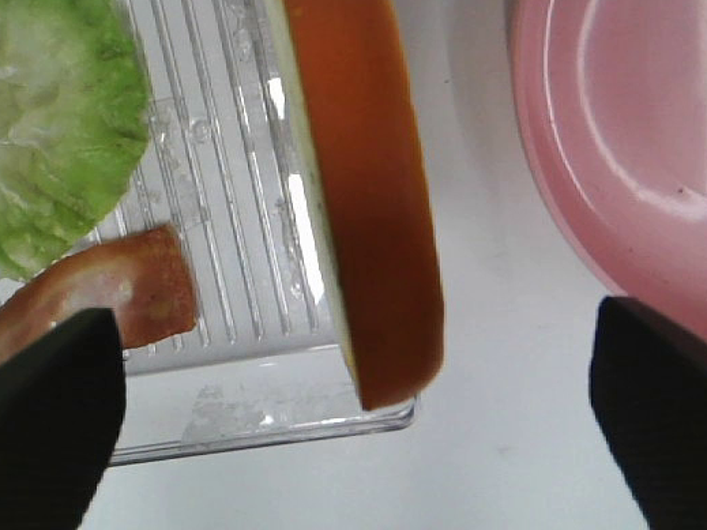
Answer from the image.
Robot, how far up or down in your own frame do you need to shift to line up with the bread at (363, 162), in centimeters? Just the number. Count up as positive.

3.4

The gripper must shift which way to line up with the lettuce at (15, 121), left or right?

left

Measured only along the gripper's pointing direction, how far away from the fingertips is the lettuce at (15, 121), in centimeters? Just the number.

12.0

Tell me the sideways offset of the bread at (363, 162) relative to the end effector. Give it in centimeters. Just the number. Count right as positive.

0.2

